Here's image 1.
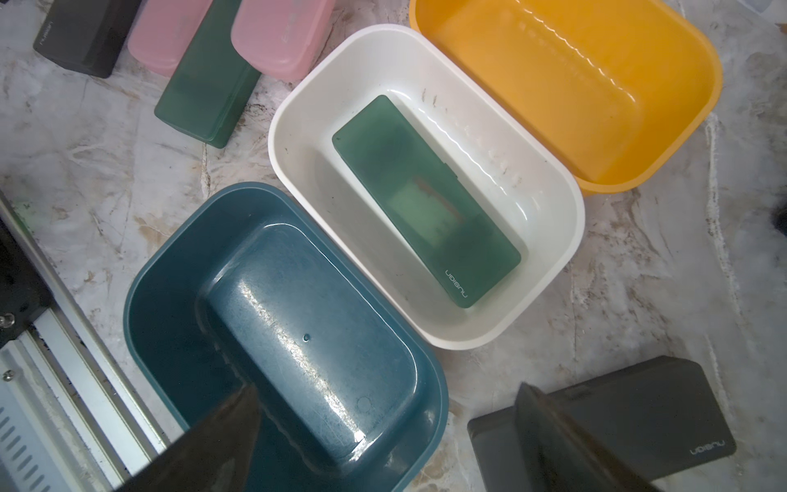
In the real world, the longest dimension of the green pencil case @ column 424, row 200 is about 19.4 centimeters.
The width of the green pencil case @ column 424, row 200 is 7.1 centimeters.
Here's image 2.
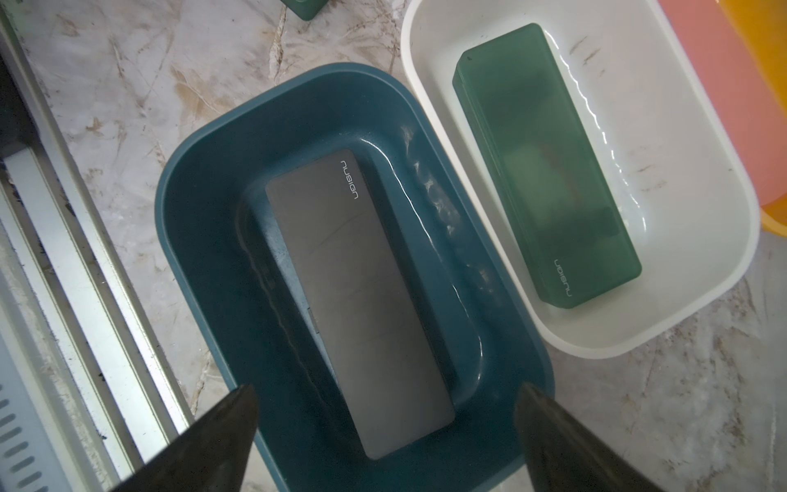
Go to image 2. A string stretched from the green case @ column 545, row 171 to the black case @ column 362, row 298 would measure 16.6 centimeters.
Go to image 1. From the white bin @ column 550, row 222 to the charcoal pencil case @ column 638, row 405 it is 15.4 centimeters.
